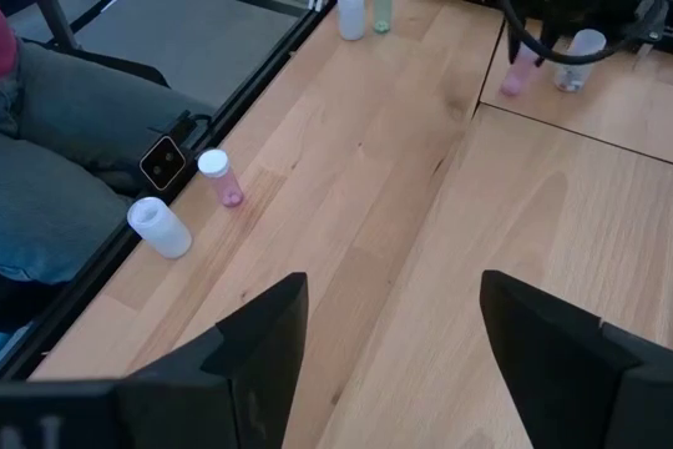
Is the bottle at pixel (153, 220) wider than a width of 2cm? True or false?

True.

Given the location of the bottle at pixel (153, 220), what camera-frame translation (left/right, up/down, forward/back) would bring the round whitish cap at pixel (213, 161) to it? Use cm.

4.1 left, then 5.3 down, then 2.6 back

